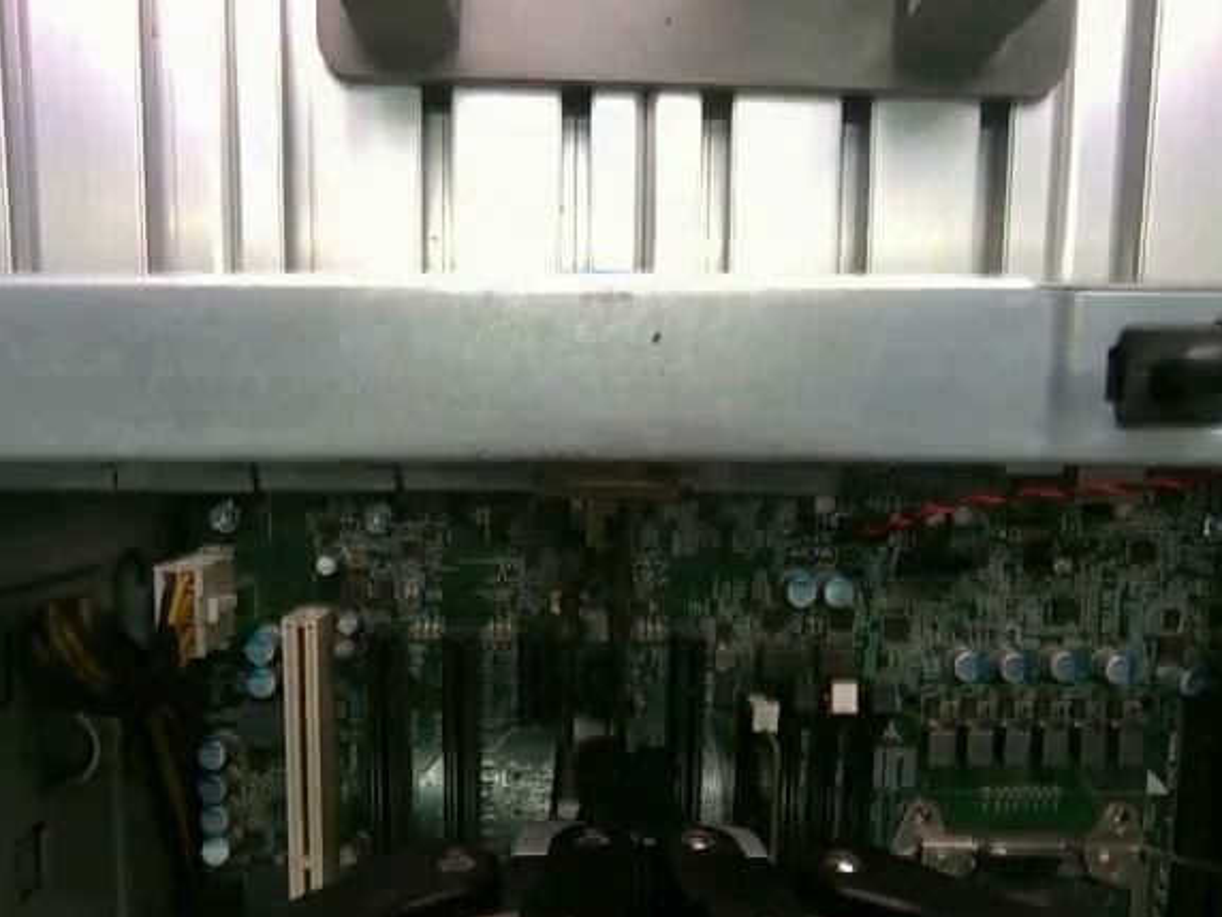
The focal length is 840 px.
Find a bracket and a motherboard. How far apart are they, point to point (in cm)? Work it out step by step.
Bracket: at (917, 48), depth ≈ 22.8 cm
Motherboard: at (936, 667), depth ≈ 22.9 cm
Gap in the image plane ≈ 17.0 cm
Depth gap = 22.9 - 22.8 = 0.1 cm
Distance = sqrt(gap in the image plane^2 + depth gap^2) = sqrt(17.0^2 + 0.1^2) = 17.0 cm
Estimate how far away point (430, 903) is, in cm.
9.3
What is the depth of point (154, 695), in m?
0.178
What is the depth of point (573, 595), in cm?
22.7
